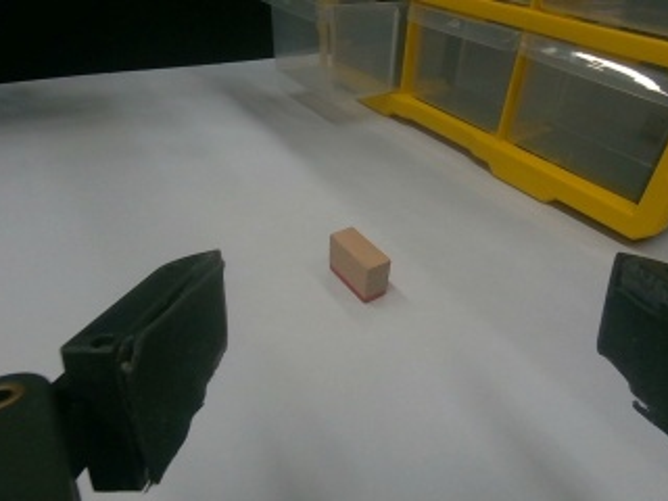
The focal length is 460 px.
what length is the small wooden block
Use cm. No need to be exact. 4
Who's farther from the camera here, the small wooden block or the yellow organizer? yellow organizer
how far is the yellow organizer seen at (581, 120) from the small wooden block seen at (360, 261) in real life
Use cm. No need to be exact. 19
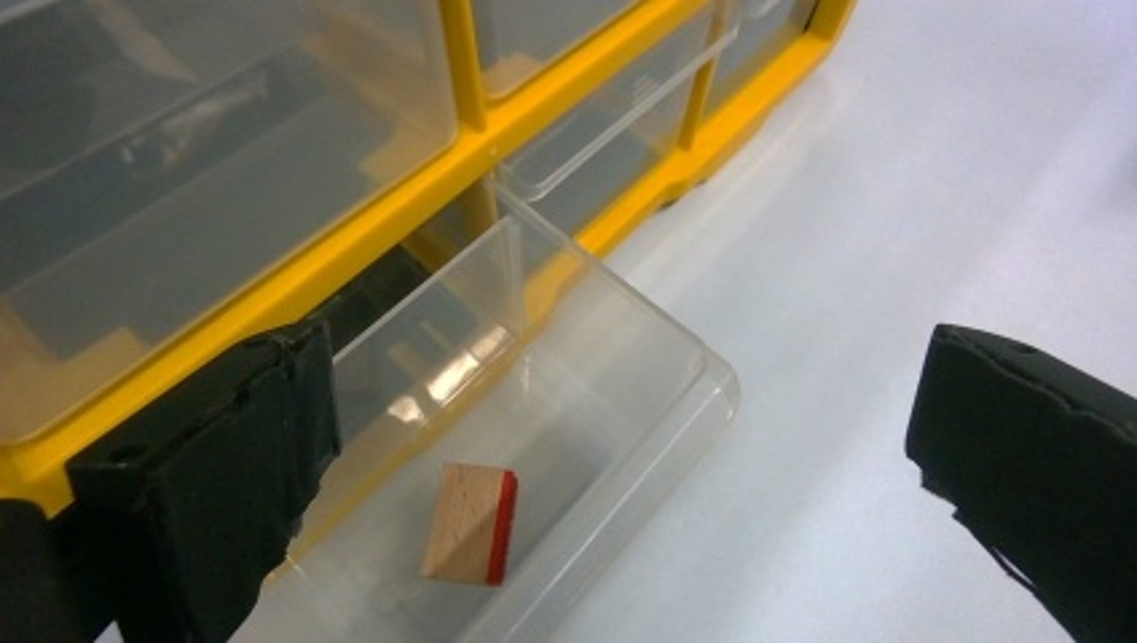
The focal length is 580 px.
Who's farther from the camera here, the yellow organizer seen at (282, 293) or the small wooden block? small wooden block
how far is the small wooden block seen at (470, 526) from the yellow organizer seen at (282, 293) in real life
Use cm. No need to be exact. 9
